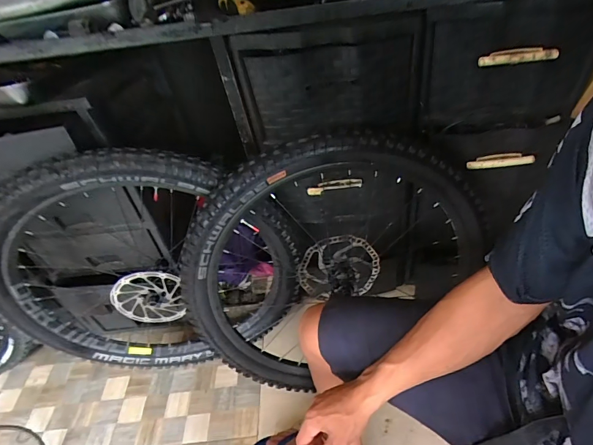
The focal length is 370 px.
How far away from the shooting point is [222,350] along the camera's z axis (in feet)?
2.882

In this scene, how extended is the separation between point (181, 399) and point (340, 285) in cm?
61.9

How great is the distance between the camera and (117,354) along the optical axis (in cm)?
106.0

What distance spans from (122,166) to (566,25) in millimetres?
829

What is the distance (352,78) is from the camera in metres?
0.673

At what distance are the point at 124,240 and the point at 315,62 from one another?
653 mm

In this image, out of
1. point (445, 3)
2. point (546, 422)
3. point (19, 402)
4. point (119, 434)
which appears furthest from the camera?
point (19, 402)

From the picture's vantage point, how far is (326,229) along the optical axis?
0.957m

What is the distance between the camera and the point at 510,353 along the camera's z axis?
450 mm

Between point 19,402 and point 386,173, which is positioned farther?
point 19,402

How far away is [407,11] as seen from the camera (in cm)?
57.5

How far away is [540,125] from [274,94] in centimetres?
55.3

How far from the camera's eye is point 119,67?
0.942 m

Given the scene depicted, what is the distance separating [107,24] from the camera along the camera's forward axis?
653 millimetres

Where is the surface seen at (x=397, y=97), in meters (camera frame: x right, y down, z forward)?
(0.200, -0.246, 0.701)

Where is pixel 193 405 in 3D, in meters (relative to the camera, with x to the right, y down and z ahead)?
(-0.283, 0.511, 1.055)

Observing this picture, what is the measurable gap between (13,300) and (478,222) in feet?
3.394

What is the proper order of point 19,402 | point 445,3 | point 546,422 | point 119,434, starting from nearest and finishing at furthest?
point 546,422
point 445,3
point 119,434
point 19,402

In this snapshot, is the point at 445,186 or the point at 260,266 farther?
the point at 260,266

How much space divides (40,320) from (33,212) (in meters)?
0.329

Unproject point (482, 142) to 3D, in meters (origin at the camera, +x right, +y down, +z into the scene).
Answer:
(0.384, -0.165, 0.718)

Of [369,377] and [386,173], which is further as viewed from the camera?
[386,173]

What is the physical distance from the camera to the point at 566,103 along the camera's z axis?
27.38 inches
